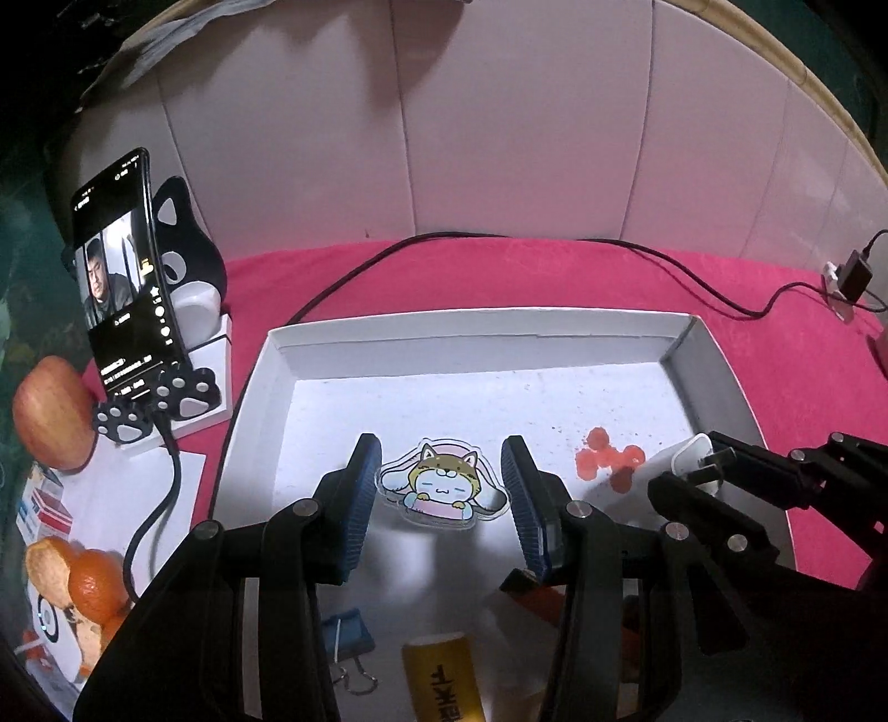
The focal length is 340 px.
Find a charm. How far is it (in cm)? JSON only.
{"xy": [442, 489], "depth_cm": 10.4}
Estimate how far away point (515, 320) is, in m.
0.172
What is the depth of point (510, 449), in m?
0.109
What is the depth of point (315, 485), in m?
0.154
